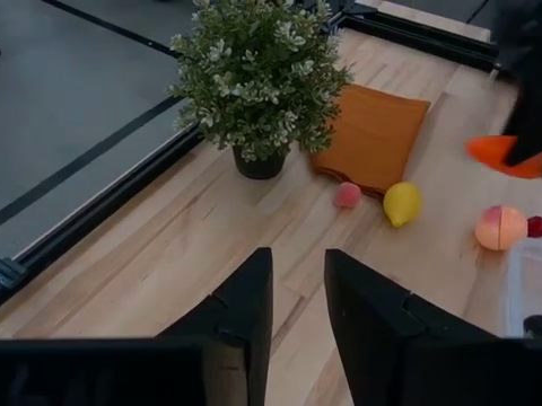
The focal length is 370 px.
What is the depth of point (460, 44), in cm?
72.3
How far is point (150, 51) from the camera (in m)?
2.421
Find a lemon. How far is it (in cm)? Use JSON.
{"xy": [403, 199], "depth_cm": 42.4}
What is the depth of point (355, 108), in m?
0.580
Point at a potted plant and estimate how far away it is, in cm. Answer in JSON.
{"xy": [262, 80], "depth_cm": 34.4}
